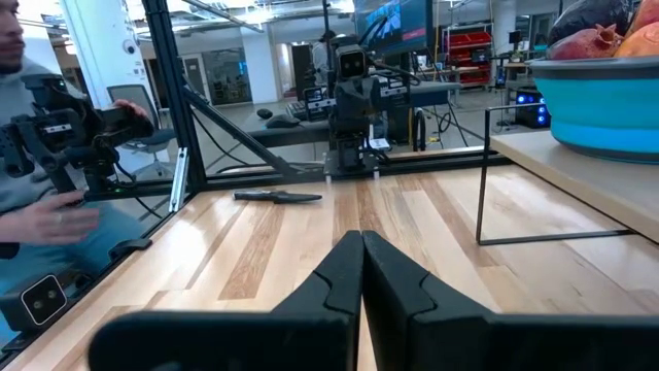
Find a shelf leg and give the pixel.
<482, 176>
Given the surface at <437, 211> and the surface at <333, 301>, return the one farther from the camera.
It would be the surface at <437, 211>.
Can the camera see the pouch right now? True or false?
false
